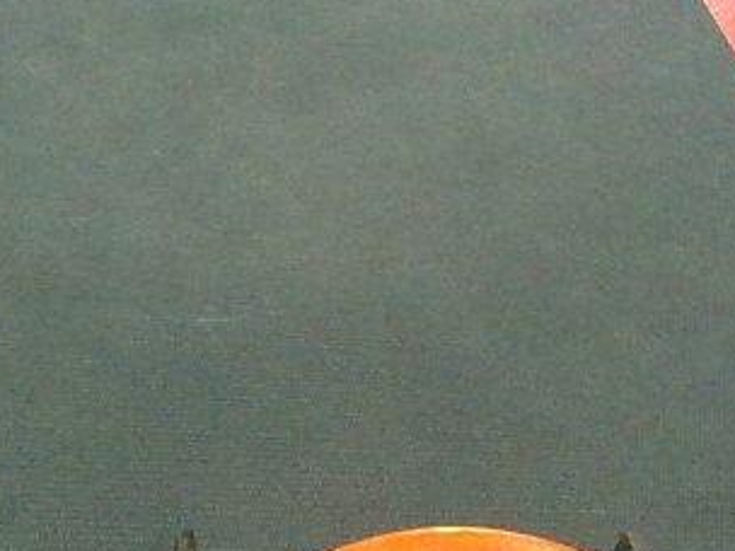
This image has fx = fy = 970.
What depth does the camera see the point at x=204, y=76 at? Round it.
46 centimetres.
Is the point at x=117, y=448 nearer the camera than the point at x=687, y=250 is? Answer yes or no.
Yes.
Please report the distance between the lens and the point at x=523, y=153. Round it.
45 centimetres.
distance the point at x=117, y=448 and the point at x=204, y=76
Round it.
22 centimetres.
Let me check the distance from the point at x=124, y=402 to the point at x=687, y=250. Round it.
24 centimetres.
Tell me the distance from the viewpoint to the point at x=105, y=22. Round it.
48 centimetres.
